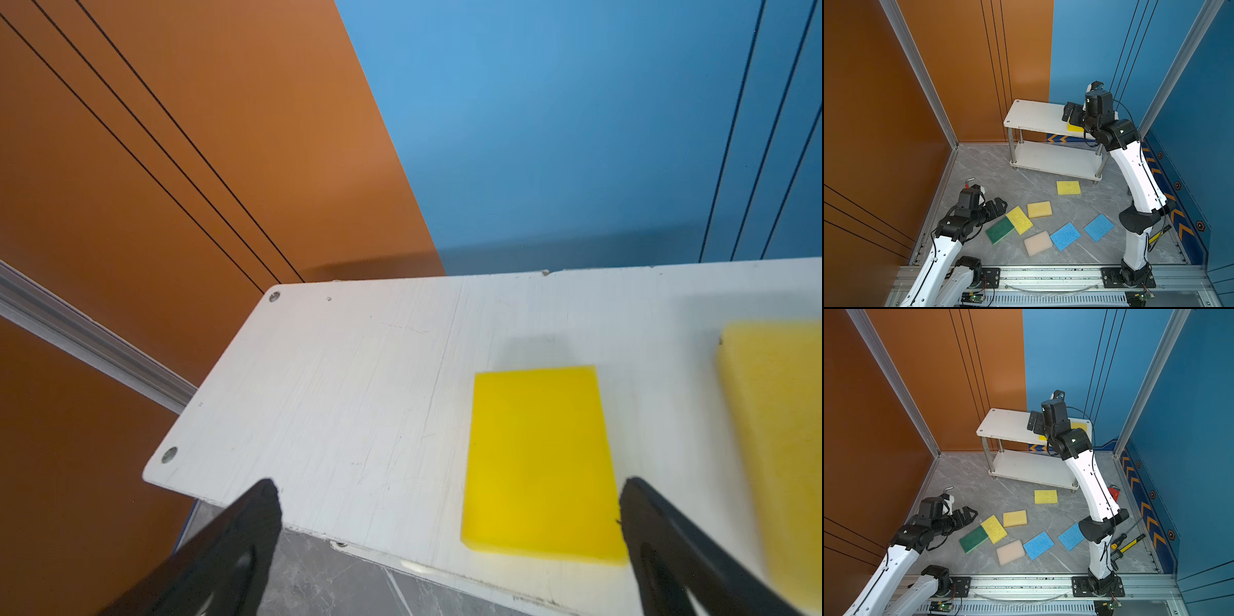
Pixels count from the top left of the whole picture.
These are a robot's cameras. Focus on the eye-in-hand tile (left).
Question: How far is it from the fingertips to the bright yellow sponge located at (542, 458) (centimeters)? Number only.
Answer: 9.1

